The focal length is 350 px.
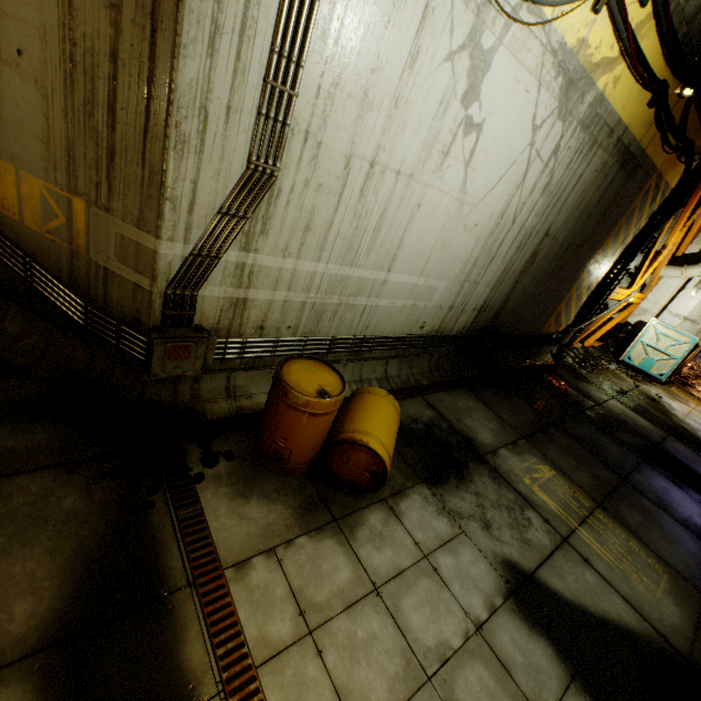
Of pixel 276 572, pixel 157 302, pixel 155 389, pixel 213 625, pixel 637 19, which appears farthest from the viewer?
pixel 637 19

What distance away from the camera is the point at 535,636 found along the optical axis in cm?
357

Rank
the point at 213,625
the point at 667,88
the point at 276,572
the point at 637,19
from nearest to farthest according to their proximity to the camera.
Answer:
the point at 213,625
the point at 276,572
the point at 637,19
the point at 667,88

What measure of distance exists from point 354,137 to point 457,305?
3953 mm

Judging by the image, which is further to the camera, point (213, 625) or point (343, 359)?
point (343, 359)

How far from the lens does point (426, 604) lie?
11.3 ft

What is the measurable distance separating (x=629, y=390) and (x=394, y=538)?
11.8 m

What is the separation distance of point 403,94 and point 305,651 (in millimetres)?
5221

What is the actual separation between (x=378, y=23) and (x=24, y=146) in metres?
3.49

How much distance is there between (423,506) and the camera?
4.45 m

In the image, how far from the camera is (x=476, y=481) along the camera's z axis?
5217 mm

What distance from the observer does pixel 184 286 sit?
3581 mm

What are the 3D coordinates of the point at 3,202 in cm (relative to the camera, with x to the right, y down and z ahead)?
(-364, -156, 368)

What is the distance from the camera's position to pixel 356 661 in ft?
9.37

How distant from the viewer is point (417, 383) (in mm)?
6996

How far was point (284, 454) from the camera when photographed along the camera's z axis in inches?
153

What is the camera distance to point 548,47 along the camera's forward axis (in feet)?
14.3

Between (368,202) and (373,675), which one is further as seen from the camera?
(368,202)

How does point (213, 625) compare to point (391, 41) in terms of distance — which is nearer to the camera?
point (213, 625)

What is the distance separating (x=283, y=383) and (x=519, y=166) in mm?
4861

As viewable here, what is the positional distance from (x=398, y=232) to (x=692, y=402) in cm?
1530

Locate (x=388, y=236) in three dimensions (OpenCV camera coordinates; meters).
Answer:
(0.51, -1.54, 4.74)

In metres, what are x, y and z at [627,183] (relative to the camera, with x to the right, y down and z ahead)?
(5.99, -3.61, 7.65)
